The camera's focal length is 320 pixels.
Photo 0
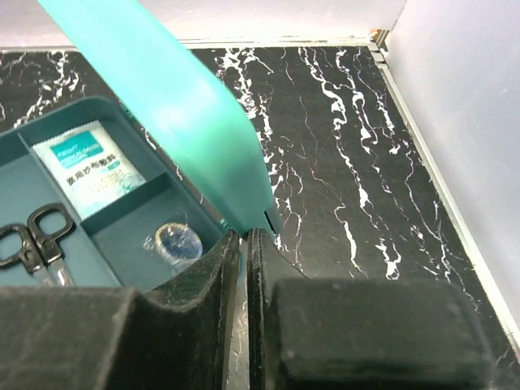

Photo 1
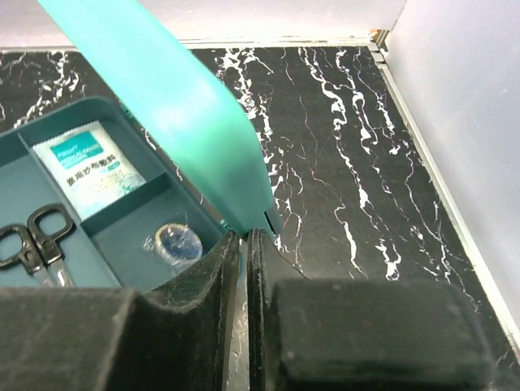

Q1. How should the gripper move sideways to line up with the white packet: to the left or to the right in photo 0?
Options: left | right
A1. left

